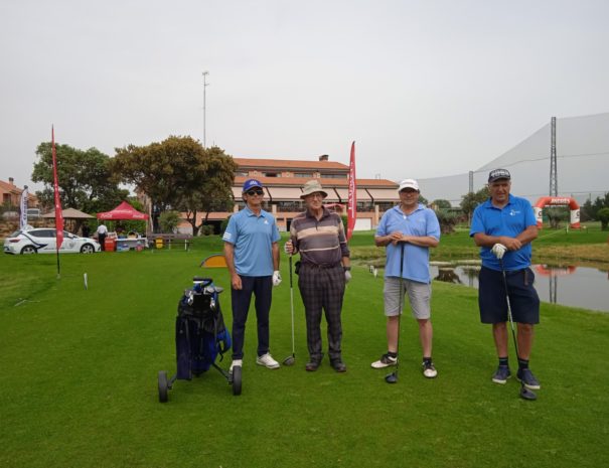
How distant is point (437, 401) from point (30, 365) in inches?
171

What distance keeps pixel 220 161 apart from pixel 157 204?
702 cm

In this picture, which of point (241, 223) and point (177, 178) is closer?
point (241, 223)

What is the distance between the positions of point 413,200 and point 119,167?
3092cm

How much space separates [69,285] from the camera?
1169 cm

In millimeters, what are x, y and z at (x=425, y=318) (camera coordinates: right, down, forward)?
(1245, 872, 4566)

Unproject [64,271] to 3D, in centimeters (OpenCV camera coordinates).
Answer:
(-813, 126, 1504)

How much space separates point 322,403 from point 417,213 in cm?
215

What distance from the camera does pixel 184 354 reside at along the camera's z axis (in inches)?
159

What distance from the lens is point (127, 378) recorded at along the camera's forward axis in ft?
14.7

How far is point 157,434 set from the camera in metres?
3.30

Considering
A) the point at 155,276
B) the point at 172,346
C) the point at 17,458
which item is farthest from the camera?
the point at 155,276

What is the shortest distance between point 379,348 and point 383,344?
0.20 meters

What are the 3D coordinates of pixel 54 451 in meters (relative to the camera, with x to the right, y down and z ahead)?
(-1.72, 1.50, 3.05)

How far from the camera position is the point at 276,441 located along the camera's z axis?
3166 millimetres

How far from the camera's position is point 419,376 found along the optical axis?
4.46 m

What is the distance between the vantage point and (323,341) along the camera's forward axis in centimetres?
595

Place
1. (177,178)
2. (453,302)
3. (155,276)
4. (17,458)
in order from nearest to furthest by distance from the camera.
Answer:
1. (17,458)
2. (453,302)
3. (155,276)
4. (177,178)

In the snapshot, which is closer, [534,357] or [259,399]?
[259,399]

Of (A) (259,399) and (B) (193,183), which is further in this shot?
(B) (193,183)

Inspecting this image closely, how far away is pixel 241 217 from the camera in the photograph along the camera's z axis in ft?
15.3

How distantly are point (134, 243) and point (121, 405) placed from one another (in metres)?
24.4

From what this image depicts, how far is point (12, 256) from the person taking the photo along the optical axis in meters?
20.3
